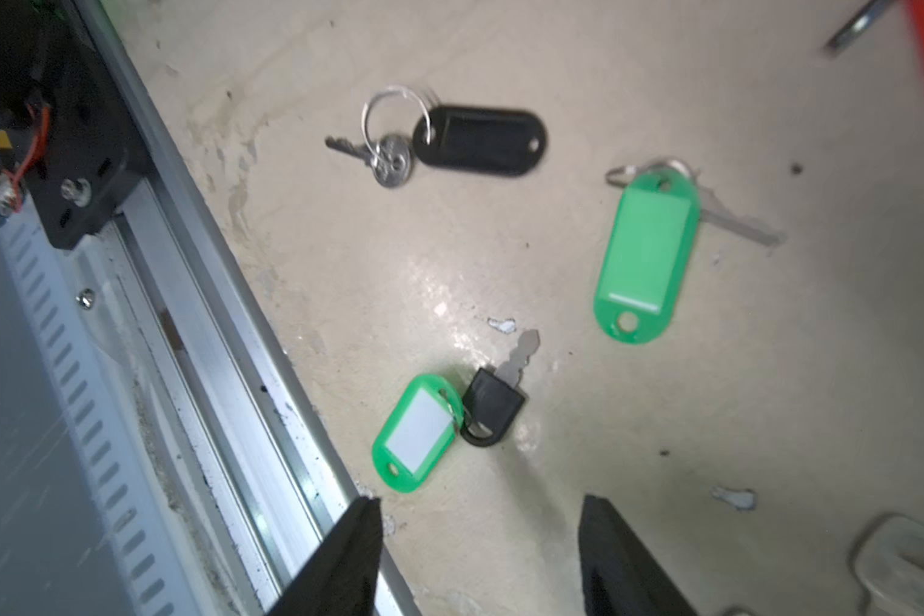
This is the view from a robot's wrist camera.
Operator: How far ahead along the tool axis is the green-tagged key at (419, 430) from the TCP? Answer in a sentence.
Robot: It's 0.042 m.
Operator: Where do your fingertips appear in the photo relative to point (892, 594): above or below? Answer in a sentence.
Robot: The fingertips appear above point (892, 594) in the photo.
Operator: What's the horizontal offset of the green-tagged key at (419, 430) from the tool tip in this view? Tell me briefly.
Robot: About 0.021 m left.
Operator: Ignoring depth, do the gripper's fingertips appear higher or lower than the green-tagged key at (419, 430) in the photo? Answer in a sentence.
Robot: The gripper's fingertips are lower in the photo.
